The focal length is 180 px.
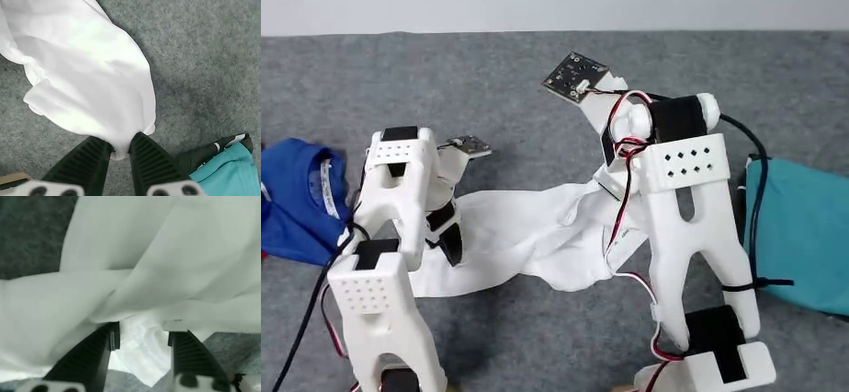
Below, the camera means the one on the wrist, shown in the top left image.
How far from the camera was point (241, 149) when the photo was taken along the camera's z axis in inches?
10.63

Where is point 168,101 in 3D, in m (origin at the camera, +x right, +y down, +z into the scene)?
(0.050, 0.005, 0.266)

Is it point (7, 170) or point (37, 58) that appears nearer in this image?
point (37, 58)

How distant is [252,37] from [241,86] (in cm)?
7.1

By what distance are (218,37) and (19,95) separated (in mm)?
276

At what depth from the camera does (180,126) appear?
278mm

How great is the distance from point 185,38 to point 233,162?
0.186 meters

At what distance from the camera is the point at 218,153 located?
28.6cm

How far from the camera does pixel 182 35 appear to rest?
24.8cm

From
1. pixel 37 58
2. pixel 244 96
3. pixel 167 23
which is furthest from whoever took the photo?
pixel 244 96

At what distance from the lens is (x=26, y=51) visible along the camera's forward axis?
7.21 inches

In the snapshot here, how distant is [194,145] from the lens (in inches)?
11.41

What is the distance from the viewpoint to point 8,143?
246 mm

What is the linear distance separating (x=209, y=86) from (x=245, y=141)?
103 millimetres

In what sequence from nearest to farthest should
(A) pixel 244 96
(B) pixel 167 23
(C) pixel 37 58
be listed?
(C) pixel 37 58 → (B) pixel 167 23 → (A) pixel 244 96

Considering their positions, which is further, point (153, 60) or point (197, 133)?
point (197, 133)

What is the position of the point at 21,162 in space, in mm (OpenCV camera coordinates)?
(-156, 89, 255)

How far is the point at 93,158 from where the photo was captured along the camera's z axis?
0.097 m

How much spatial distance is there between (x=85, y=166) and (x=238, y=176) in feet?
0.828

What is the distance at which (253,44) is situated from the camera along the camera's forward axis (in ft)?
0.875

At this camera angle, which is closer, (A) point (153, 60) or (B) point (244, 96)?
(A) point (153, 60)

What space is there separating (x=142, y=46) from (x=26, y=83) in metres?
0.155

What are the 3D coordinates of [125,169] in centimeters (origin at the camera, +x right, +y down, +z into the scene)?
(-1.3, 10.9, 28.1)
